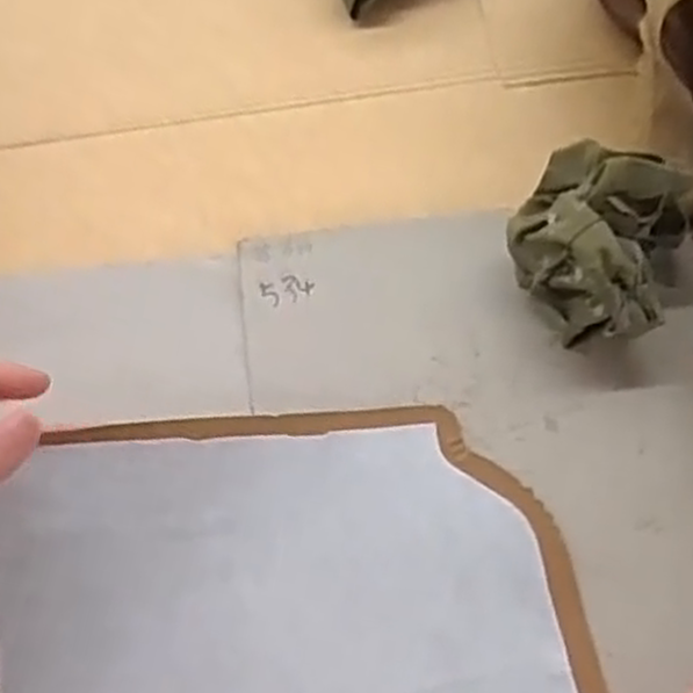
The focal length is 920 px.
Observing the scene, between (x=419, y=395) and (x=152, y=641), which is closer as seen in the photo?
(x=152, y=641)

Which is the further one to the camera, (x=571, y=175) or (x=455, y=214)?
(x=455, y=214)

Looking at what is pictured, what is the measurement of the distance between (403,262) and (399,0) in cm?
17.4

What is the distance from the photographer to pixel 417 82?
1.699ft

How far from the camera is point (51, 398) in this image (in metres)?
0.407

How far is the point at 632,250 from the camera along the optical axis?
407 millimetres

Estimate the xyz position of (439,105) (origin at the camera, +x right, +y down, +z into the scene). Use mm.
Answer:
(50, -131, 512)

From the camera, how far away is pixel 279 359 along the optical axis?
0.438 metres

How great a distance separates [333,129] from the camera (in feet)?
1.656

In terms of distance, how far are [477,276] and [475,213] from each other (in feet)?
0.136

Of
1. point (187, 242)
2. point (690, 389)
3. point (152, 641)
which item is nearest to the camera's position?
point (152, 641)

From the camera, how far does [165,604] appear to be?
0.370 m

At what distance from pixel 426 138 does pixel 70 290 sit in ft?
0.670

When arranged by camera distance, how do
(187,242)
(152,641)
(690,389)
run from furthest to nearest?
(187,242) > (690,389) > (152,641)

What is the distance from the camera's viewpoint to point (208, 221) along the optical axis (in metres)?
0.475

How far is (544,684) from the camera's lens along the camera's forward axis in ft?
1.177

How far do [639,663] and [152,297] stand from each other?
275 millimetres

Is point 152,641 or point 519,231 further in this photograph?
point 519,231

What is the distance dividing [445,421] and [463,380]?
0.081ft

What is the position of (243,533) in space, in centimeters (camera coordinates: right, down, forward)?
(-4.4, 8.0, 38.6)

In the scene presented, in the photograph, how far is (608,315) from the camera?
40.5cm

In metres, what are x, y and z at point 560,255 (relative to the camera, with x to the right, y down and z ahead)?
(0.094, -0.040, 0.414)

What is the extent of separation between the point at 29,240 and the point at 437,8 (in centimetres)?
26.5
